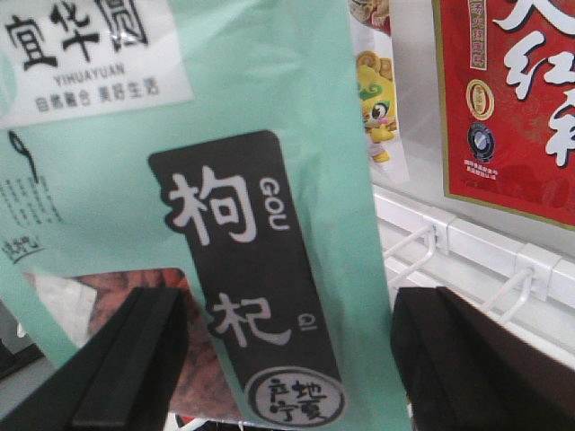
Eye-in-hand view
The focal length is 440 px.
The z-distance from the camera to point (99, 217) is 10.1 centimeters.
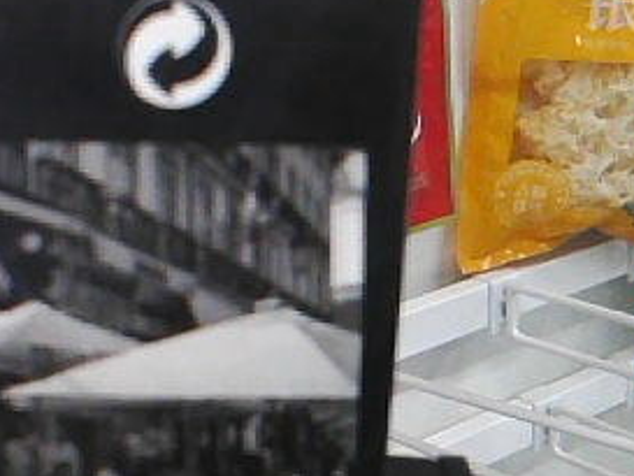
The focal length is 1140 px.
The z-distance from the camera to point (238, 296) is 8.0 centimeters.
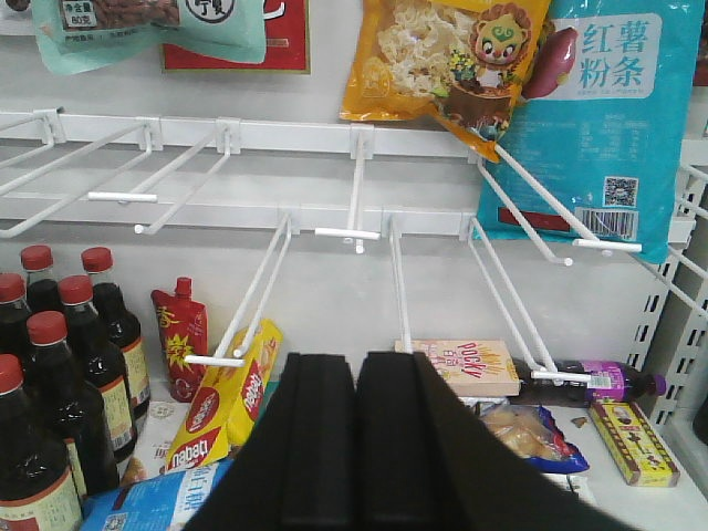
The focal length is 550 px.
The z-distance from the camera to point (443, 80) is 52.7 centimeters.
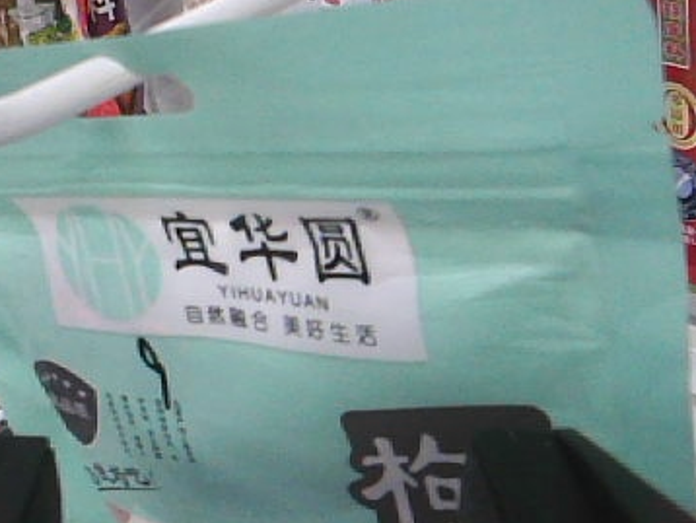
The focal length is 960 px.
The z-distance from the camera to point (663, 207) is 11.2 centimeters.
